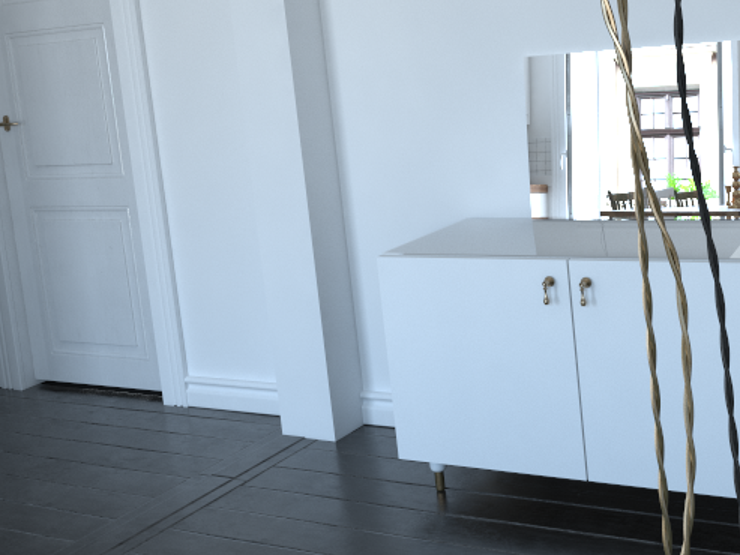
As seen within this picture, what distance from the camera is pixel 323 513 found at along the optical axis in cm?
393

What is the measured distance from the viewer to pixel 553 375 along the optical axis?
3.60 meters

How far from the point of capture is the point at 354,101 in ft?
14.5

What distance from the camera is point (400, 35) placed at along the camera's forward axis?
4254mm

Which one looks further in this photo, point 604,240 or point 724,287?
point 604,240

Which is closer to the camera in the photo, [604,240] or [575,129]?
[575,129]

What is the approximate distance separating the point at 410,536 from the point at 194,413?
155cm

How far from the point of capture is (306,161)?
4357 millimetres

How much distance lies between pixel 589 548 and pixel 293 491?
1.03m

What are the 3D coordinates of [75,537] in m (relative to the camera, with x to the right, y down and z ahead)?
(-0.87, 0.76, 3.96)

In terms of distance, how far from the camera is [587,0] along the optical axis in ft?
12.7

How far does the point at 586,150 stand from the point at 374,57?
31.9 inches

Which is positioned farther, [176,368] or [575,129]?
[176,368]

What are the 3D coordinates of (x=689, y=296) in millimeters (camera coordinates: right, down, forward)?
(803, 45, 3337)

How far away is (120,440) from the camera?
15.8ft

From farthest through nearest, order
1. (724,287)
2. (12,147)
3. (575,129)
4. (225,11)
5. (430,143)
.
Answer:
(12,147), (225,11), (430,143), (575,129), (724,287)

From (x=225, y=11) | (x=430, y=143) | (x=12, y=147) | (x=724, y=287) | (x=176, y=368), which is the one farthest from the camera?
(x=12, y=147)

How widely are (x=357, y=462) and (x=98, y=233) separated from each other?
162 cm

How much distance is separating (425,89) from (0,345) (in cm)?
240

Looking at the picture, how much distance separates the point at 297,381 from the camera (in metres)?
4.57

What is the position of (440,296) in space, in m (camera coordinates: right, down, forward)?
(0.20, 0.05, 3.74)

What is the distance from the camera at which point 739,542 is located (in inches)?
135

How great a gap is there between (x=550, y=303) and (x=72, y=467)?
1.90 meters
